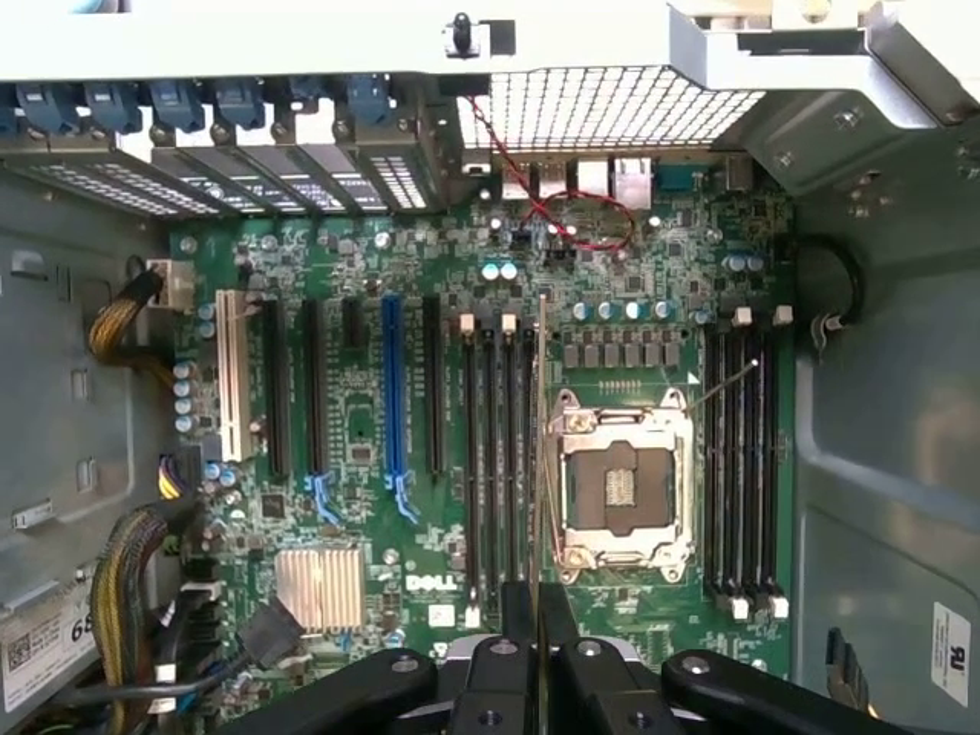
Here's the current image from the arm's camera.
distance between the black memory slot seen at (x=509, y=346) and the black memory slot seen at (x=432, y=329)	40 mm
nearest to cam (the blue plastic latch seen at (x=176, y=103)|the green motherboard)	The blue plastic latch
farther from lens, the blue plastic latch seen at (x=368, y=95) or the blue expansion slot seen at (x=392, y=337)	The blue expansion slot
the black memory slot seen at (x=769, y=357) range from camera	312 mm
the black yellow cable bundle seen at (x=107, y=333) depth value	247 mm
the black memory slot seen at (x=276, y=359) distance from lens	314 mm
